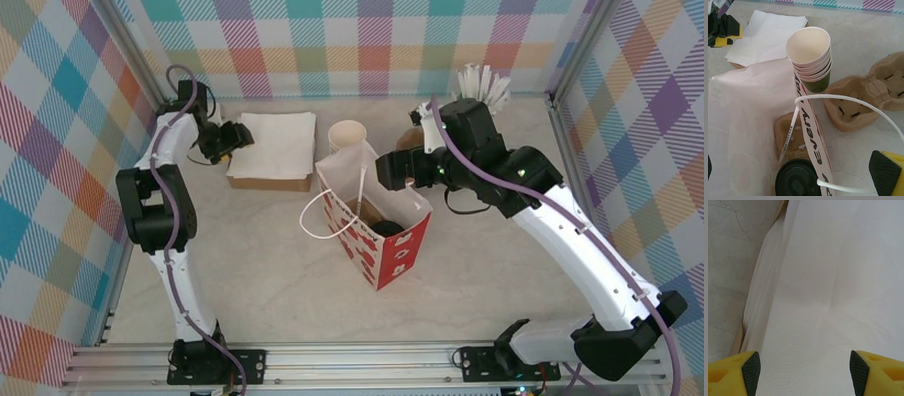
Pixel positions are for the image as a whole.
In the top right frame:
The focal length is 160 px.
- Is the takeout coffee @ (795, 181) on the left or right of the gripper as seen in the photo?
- right
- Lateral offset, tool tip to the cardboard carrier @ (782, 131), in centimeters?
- left by 1.4 cm
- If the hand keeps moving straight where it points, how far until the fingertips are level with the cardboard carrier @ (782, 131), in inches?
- around 10.0 in
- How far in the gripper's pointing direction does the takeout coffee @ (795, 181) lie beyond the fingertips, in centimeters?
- around 11.4 cm
